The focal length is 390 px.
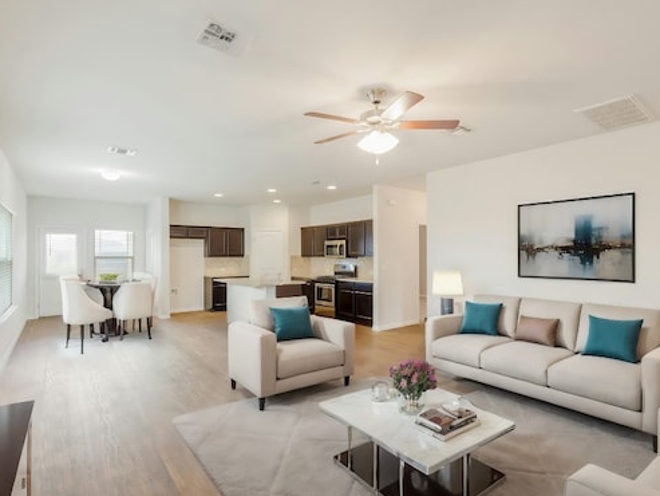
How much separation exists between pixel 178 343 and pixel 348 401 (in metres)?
4.04

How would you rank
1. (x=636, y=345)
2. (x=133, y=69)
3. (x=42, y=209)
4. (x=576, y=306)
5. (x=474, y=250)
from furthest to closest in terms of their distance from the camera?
(x=42, y=209), (x=474, y=250), (x=576, y=306), (x=636, y=345), (x=133, y=69)

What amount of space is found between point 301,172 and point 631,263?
13.2 ft

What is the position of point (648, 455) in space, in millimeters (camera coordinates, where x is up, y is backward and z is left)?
(-1393, -2571, -2147)

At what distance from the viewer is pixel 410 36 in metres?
2.15

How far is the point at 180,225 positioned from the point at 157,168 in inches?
144

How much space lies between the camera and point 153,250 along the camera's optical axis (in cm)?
845

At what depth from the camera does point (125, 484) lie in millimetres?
2328

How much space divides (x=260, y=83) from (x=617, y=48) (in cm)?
223

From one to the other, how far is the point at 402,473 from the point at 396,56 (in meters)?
2.41

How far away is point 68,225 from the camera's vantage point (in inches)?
328

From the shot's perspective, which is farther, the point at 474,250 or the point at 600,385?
the point at 474,250

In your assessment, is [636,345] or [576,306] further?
[576,306]

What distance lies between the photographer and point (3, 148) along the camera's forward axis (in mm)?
4396

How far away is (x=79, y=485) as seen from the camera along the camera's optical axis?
7.59ft

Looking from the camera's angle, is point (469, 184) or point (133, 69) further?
point (469, 184)

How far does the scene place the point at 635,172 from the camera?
3.68 m

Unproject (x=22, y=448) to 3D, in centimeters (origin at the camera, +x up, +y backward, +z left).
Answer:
(-97, -188, 148)

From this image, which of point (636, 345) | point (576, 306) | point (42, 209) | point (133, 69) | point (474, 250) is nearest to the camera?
point (133, 69)

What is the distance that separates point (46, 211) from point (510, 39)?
30.0 ft

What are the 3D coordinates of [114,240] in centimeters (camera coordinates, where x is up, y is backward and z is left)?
(17, -886, 490)

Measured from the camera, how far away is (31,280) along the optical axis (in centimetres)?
797

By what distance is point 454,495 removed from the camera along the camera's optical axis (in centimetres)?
216
